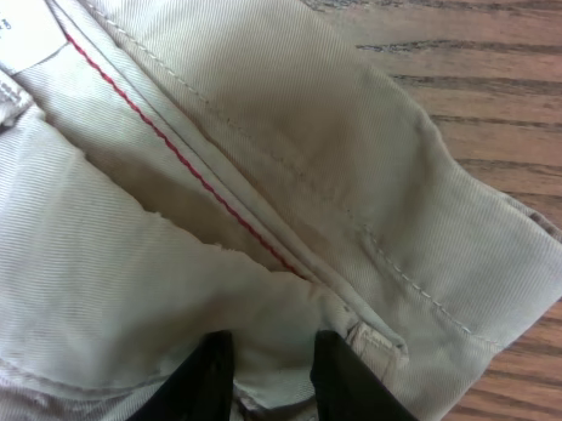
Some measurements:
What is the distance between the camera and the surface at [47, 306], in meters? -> Approximately 0.100 m
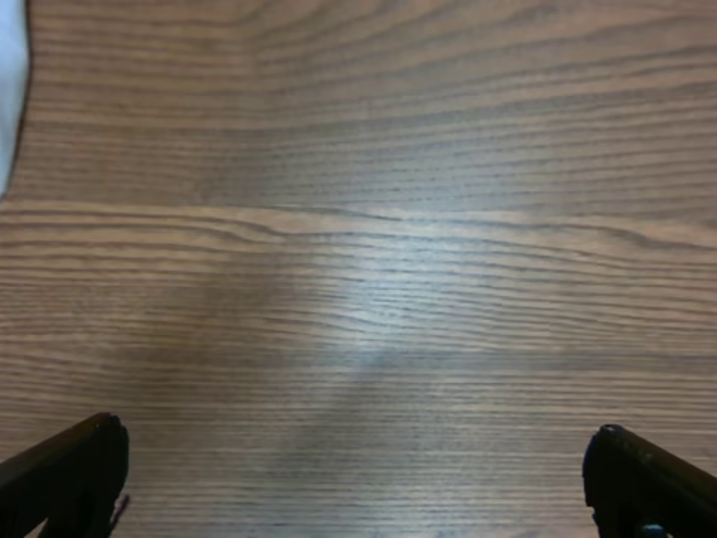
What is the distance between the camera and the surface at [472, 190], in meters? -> Approximately 0.256 m
